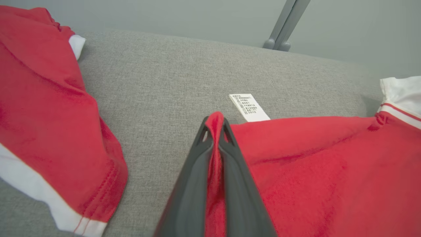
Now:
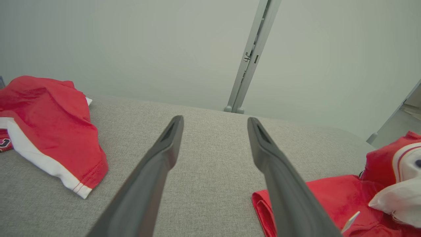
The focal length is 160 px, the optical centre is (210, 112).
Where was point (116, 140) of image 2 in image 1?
[132, 112]
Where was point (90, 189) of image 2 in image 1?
[103, 223]
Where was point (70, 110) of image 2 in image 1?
[39, 67]
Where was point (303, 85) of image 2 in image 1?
[383, 10]
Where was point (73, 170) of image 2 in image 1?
[65, 194]
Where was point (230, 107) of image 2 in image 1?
[272, 41]
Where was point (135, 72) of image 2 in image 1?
out of view
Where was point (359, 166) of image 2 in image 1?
out of view
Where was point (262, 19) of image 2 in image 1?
out of view
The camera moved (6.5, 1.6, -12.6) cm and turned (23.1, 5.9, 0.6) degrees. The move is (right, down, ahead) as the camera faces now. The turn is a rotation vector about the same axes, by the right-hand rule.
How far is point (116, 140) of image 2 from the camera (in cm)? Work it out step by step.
Same point in image 1: (132, 112)
Lens distortion: small
Without the rotation = (132, 112) rotated by (-23.1, -5.9, -0.6) degrees = (102, 184)
Shift in y = 184 - 140 = 44 px
Pixels from centre = 184 - 112 = 72 px
Depth = (focal length * move down - pixels from centre * move ahead) / shift = (160 * 1.6 - 72 * (-12.6)) / 44 = (256 - (-907.2)) / 44 = 1163.2 / 44 = 26.4 cm
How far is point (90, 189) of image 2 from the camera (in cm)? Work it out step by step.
Same point in image 1: (103, 223)
Lens distortion: too large to triangulate
Estimated depth ≈ 18.4 cm
